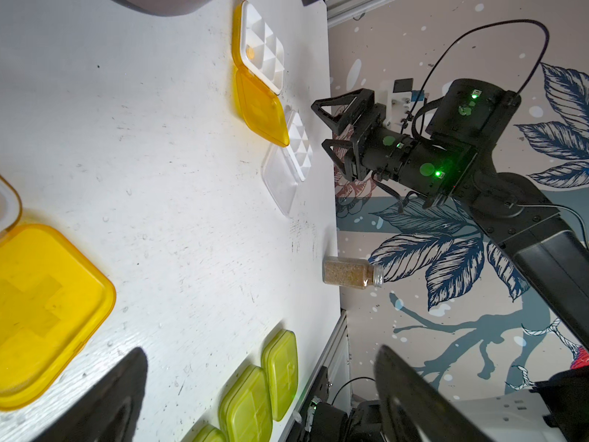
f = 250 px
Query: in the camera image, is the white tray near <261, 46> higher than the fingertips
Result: yes
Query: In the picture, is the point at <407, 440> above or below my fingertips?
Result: below
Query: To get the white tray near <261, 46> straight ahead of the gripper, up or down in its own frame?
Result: up
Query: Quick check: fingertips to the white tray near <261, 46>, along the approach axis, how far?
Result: 29.4 centimetres
